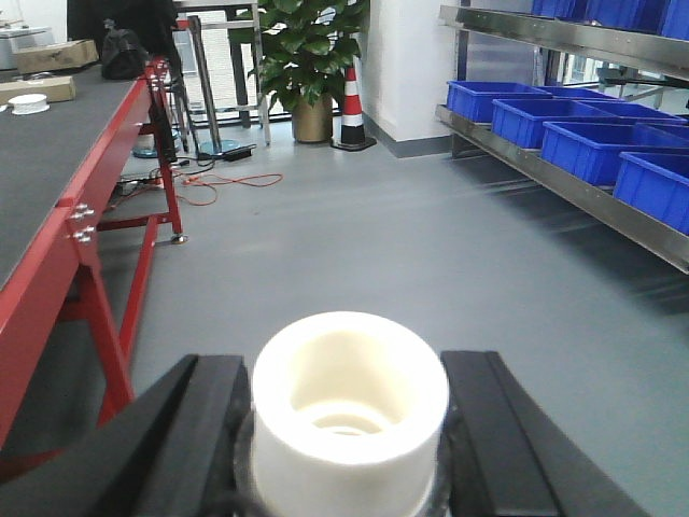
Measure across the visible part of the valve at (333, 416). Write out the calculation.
Real size ≈ 3.3 cm
Edge pixels: (251, 406), (441, 429)
Size in pixels = √((441 - 251)² + (429 - 406)²) = 191 px
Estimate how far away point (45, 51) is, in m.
2.212
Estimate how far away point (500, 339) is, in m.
1.781
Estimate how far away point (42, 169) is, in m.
1.159
